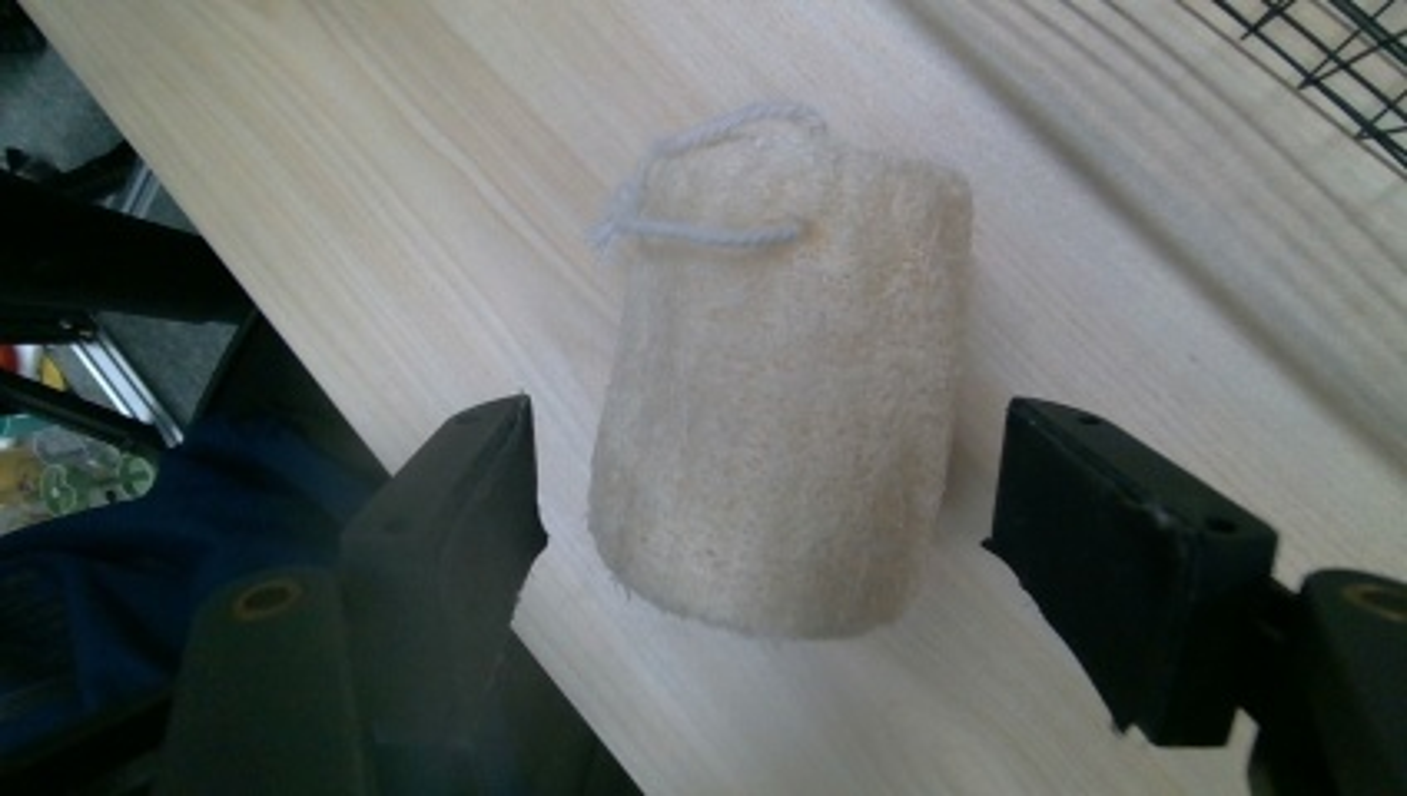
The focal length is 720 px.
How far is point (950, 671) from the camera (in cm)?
16.4
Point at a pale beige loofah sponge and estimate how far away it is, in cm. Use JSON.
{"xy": [781, 389], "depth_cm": 11.1}
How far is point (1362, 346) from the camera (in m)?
0.13
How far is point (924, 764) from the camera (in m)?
0.17
